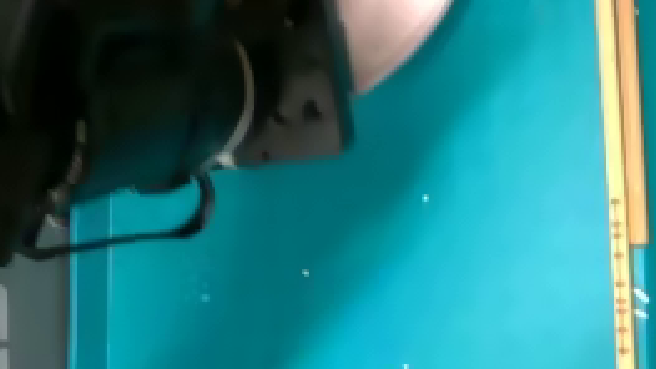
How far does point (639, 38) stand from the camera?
338 mm

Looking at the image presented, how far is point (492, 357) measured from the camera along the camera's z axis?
0.349 meters

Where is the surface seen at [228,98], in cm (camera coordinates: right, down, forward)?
(-3.2, -2.7, 25.9)

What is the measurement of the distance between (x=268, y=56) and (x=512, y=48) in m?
0.124

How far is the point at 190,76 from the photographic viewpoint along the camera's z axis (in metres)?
0.237

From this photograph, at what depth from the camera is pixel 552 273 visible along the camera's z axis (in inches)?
13.51

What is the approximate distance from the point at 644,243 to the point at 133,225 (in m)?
0.256

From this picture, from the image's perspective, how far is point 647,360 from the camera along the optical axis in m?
0.324

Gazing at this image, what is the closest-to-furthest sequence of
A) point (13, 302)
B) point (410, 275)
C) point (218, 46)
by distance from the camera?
point (218, 46), point (410, 275), point (13, 302)

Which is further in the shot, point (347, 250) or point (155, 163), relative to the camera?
point (347, 250)

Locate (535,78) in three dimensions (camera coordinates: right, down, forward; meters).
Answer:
(0.089, -0.045, 0.356)

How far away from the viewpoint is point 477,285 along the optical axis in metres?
0.356

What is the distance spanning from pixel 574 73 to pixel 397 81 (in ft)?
0.258

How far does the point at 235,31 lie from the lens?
273 mm

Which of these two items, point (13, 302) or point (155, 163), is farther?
point (13, 302)

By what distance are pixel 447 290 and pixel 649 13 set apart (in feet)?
0.461

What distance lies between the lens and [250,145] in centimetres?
29.5

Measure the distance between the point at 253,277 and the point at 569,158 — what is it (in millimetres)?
160

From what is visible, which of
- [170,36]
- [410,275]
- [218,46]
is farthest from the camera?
[410,275]

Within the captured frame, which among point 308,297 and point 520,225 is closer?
point 520,225

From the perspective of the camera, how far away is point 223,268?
1.341 feet

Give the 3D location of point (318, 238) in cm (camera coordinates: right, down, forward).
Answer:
(-0.5, 2.6, 38.9)
